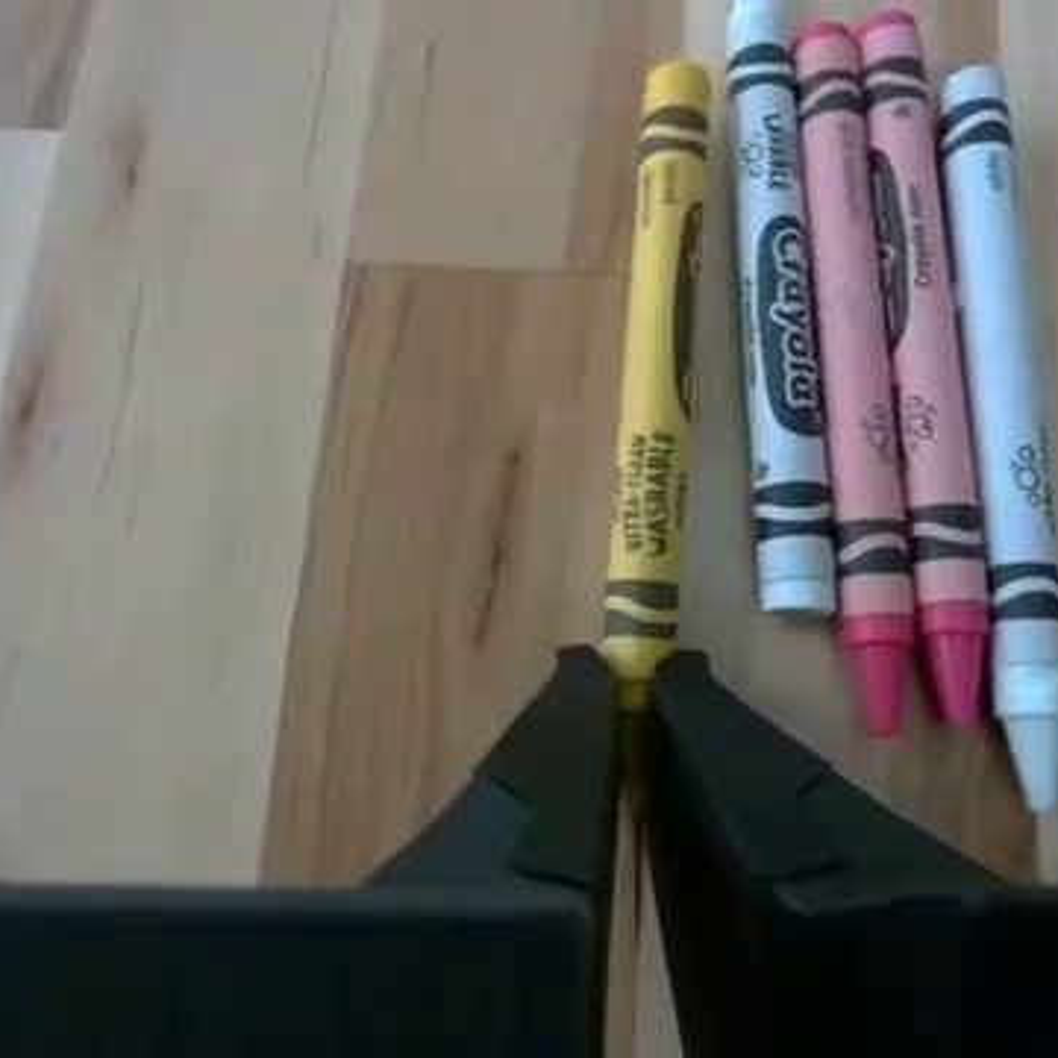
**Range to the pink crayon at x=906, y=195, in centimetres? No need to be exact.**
It's 12 cm away.

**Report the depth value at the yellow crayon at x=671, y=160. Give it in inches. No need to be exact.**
5 in, roughly.

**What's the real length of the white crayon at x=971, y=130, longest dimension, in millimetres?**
Somewhere around 93 mm.

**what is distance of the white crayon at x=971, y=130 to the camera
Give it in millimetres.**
It's roughly 121 mm from the lens.

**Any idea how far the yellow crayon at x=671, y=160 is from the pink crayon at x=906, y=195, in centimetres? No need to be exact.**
roughly 3 cm

